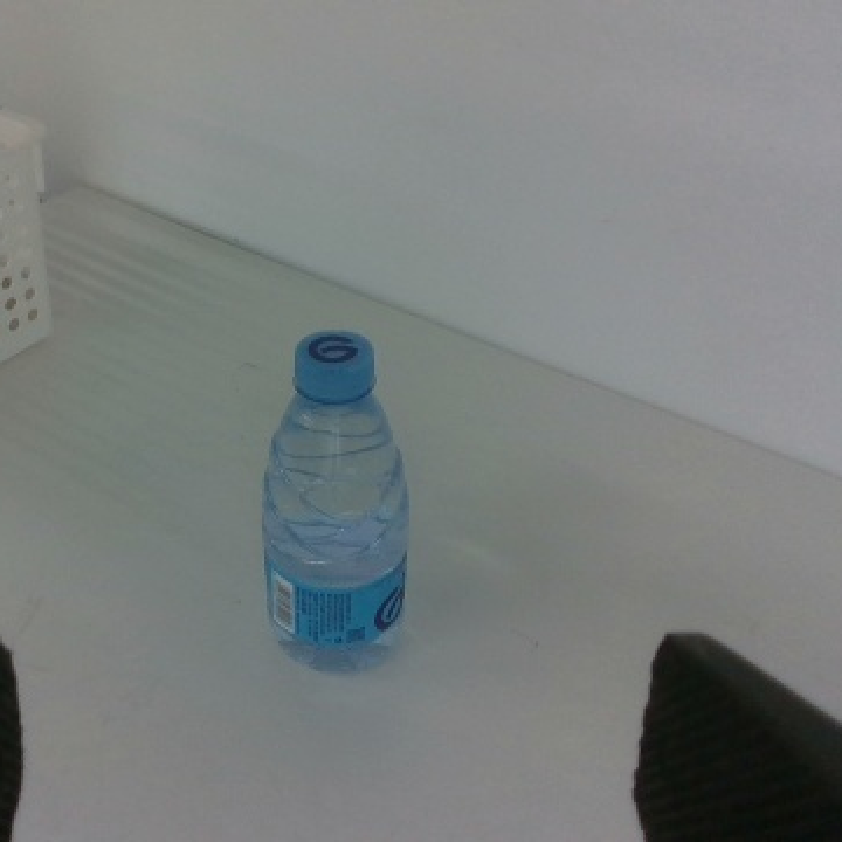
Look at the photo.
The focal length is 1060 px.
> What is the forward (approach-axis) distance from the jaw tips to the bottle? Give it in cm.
29.6 cm
